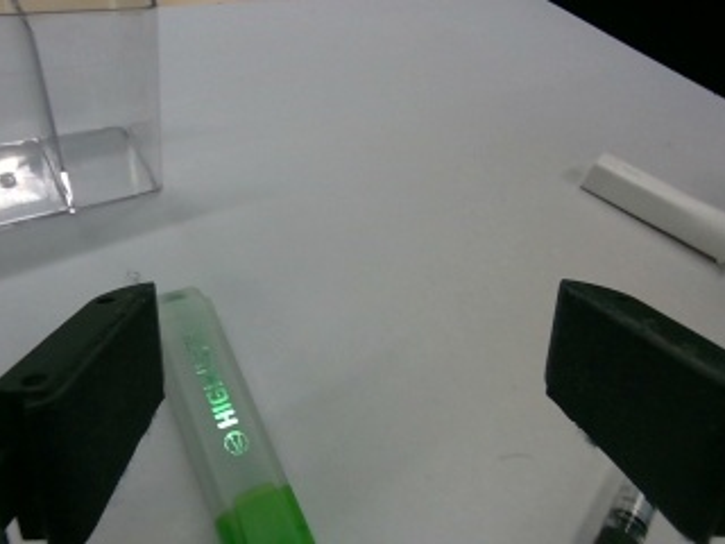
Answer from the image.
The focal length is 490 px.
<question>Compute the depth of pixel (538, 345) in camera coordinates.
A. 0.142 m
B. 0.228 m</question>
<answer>B. 0.228 m</answer>
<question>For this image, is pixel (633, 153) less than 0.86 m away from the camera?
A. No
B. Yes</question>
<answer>B. Yes</answer>
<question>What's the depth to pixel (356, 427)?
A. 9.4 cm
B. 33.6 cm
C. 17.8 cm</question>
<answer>C. 17.8 cm</answer>
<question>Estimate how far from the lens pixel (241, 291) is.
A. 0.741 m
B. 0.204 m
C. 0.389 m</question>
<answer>B. 0.204 m</answer>
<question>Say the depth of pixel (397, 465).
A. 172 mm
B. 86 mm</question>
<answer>A. 172 mm</answer>
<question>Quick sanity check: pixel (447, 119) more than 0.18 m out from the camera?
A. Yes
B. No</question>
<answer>A. Yes</answer>
